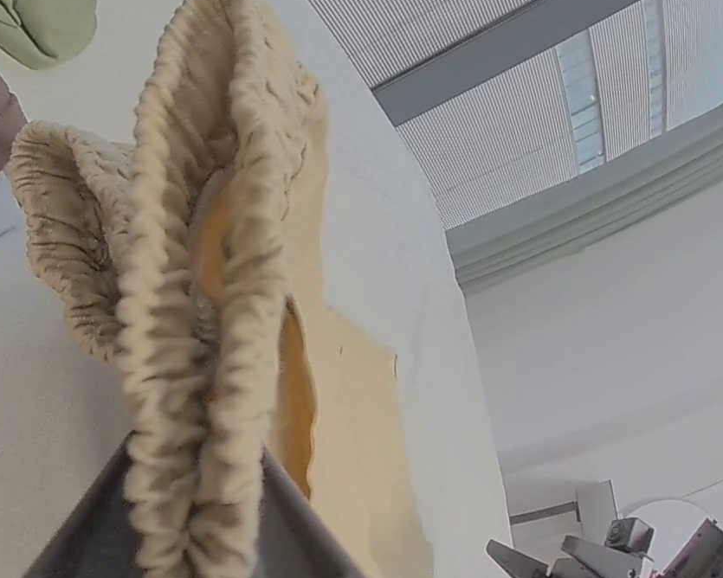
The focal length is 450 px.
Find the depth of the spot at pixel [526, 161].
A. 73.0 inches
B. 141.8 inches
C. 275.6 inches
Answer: A
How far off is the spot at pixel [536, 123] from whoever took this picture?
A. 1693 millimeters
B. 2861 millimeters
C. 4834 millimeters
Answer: A
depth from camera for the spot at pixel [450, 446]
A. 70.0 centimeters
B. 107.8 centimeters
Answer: A
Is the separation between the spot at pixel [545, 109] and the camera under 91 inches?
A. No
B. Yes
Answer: B
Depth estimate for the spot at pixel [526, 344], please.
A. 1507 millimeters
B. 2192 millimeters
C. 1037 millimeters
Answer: B
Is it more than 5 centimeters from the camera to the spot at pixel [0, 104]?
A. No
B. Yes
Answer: B
